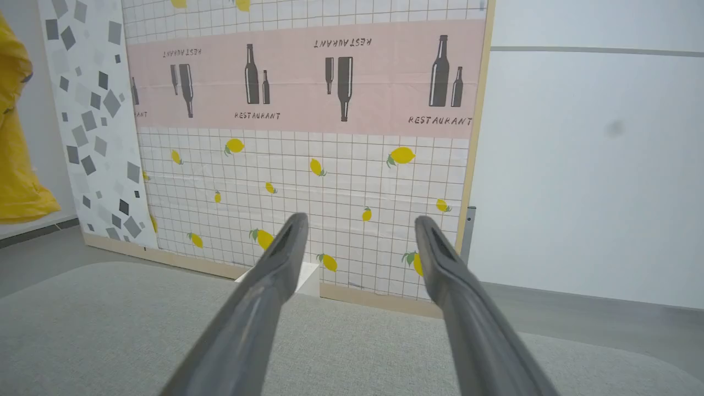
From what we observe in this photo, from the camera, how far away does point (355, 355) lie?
0.328 metres

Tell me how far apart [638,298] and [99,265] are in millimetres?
1555

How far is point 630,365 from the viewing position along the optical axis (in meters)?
0.332

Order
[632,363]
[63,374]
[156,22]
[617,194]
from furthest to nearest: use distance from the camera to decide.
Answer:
[156,22] > [617,194] > [632,363] > [63,374]

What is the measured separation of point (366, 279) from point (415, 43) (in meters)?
0.749

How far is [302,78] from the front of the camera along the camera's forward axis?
32.84 inches

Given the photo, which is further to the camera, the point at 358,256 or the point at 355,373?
the point at 358,256

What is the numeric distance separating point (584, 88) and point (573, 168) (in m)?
0.241

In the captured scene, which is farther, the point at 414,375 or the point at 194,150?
the point at 194,150

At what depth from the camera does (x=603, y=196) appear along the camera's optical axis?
0.845 m

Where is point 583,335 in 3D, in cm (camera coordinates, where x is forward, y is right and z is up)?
(92.2, 81.5, -49.0)

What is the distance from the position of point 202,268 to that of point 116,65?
0.868 m

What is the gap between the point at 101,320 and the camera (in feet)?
1.196

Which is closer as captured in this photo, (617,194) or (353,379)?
(353,379)

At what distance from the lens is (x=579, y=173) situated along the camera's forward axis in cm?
84.9

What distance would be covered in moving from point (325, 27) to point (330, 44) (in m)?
0.048

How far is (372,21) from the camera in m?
0.744

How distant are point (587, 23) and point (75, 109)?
1929 millimetres

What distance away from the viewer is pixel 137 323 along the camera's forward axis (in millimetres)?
366

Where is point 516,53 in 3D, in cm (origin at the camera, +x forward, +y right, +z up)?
(82.1, 50.6, 44.4)

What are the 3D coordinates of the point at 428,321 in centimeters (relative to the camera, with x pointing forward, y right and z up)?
(40.5, 11.4, -18.8)

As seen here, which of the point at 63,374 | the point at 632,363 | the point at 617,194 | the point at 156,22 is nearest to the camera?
the point at 63,374

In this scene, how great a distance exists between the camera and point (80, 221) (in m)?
1.315
